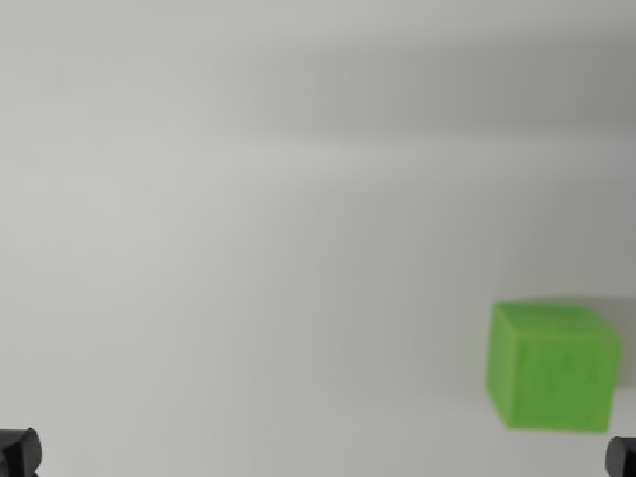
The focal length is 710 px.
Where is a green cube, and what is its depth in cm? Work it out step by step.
Position in the image: (555, 354)
Edge pixels: (488, 362), (616, 371)
Apparent size = √((616 − 488)² + (371 − 362)²) = 128 px
True size ≈ 7.1 cm
Depth = focal length × true size ÷ apparent size = 710 × 7.1 ÷ 128 = 39.4 cm
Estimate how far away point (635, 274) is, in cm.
40.9
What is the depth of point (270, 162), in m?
0.399
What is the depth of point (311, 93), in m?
0.391
